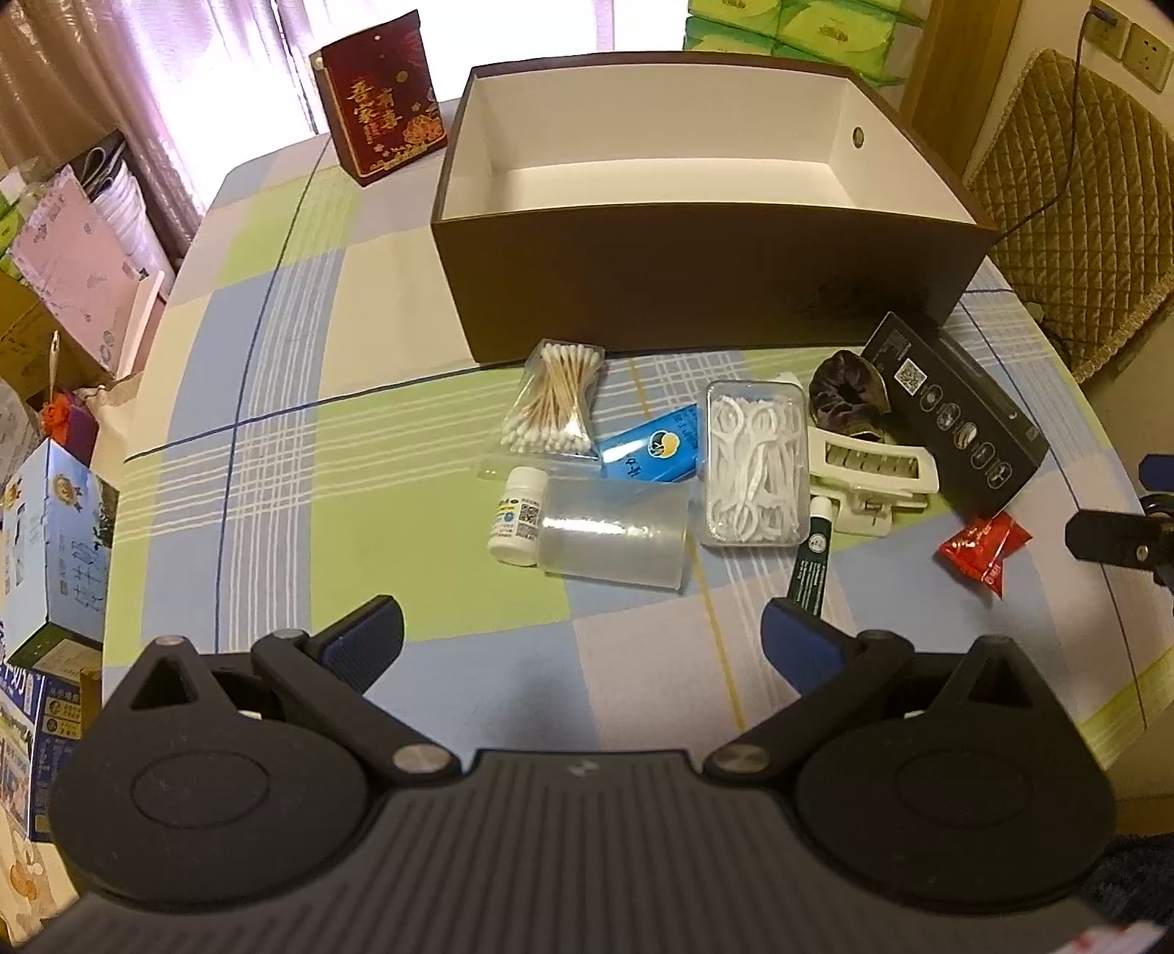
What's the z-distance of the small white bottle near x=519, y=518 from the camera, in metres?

0.274 metres

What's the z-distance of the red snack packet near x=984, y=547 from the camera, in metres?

0.246 metres

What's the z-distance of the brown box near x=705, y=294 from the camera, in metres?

0.309 metres

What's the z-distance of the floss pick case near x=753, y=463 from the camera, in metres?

0.270 metres

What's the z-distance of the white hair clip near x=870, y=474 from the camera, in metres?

0.273 metres

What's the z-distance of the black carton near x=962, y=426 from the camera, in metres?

0.251 metres

